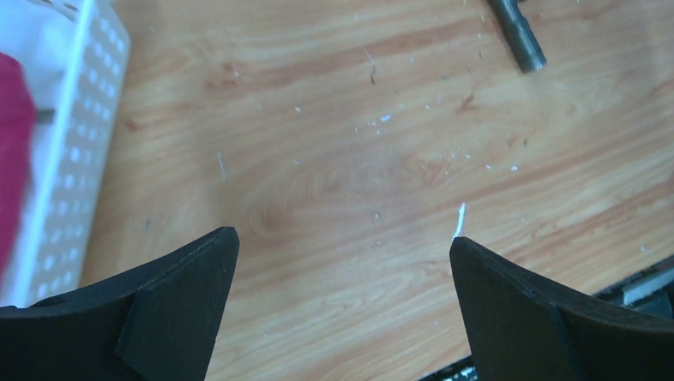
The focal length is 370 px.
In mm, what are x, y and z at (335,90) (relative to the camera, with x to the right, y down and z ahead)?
(-1, -77, 287)

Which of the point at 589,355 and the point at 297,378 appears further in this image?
the point at 297,378

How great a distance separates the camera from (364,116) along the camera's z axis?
0.956 ft

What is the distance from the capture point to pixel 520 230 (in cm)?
31.9

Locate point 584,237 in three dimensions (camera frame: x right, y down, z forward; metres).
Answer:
(0.229, 0.044, 0.334)

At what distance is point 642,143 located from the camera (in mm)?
352

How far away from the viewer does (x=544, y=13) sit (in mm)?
331

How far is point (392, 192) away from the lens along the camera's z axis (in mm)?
295

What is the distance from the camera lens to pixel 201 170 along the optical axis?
0.264 m

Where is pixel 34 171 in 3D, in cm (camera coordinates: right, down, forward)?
(-17.3, -1.1, 21.3)

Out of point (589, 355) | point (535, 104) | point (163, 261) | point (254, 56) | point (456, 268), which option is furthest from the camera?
point (535, 104)

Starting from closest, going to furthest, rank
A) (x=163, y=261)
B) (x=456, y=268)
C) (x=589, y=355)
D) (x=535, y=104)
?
1. (x=589, y=355)
2. (x=163, y=261)
3. (x=456, y=268)
4. (x=535, y=104)

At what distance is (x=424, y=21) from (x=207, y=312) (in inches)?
11.05

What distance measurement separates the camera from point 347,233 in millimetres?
286

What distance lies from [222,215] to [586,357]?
23.9 cm

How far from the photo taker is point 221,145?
26.8cm

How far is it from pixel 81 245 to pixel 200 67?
14.2 centimetres

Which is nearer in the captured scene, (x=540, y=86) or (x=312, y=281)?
(x=312, y=281)

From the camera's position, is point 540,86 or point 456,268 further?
point 540,86

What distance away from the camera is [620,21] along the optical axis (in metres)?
0.350

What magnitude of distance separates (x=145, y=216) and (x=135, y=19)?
0.137m

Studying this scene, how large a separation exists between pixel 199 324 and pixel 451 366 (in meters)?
0.256

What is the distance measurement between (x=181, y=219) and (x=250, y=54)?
0.130 m
